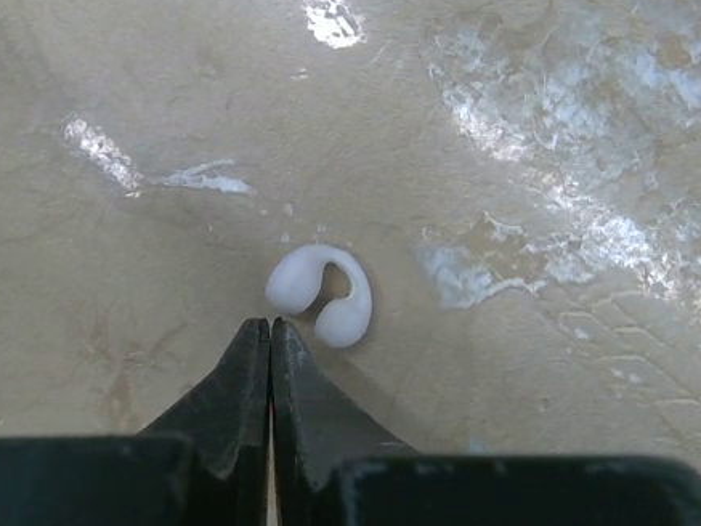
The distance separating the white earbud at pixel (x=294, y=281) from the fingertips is 0.7 in.
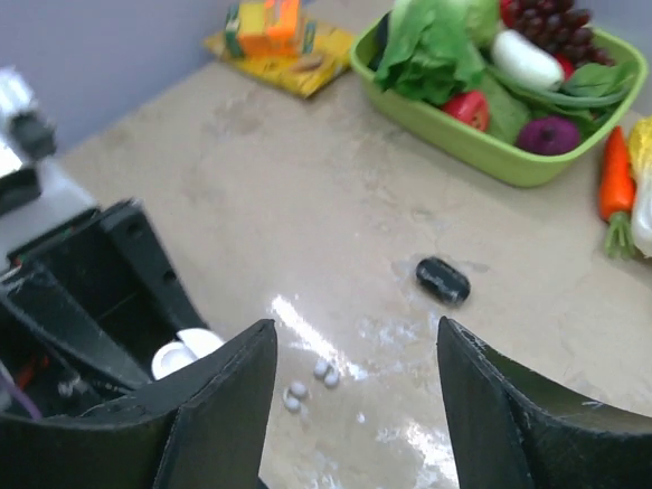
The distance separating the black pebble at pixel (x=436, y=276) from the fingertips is 13.9 in.
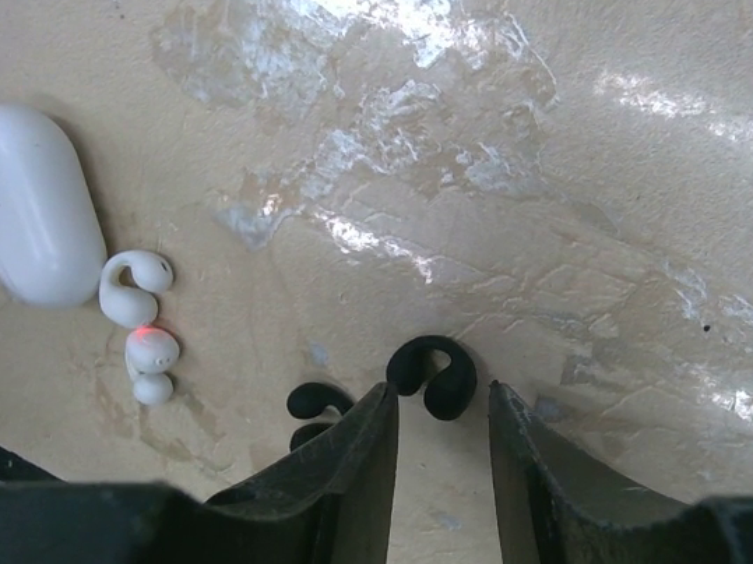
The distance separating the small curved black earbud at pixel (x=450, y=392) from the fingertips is 0.6 in.
